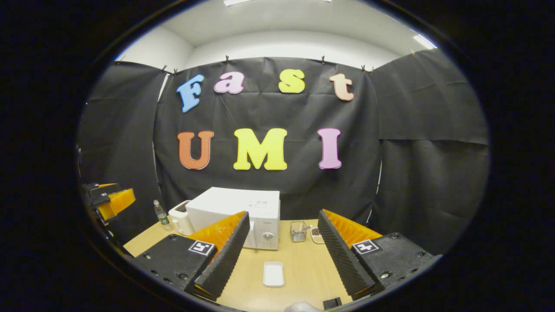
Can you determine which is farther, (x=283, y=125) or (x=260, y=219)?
(x=283, y=125)

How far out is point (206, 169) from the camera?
877 mm

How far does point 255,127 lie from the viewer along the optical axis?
2.851 feet

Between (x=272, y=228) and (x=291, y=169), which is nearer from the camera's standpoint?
(x=272, y=228)

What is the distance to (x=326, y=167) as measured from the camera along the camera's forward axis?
876 millimetres

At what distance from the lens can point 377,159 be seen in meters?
0.843

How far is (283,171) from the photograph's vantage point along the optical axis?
89.2 centimetres

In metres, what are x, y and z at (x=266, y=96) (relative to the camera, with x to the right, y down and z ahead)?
(-0.080, -0.486, 0.839)

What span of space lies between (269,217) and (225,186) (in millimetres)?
544

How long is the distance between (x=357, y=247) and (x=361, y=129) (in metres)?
0.991

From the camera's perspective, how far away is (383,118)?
745 millimetres

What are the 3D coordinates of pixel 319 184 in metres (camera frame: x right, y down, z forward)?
(0.276, 0.187, 0.891)

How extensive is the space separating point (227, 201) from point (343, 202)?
796 mm

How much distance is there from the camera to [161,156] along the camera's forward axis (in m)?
0.834

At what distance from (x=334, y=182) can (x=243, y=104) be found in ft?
2.825

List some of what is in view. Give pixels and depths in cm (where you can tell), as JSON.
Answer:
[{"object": "microwave", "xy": [236, 202], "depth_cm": 57.9}, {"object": "white tray", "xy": [273, 274]}]

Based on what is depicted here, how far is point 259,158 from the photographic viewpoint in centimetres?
89.3

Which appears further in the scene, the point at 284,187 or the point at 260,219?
the point at 284,187
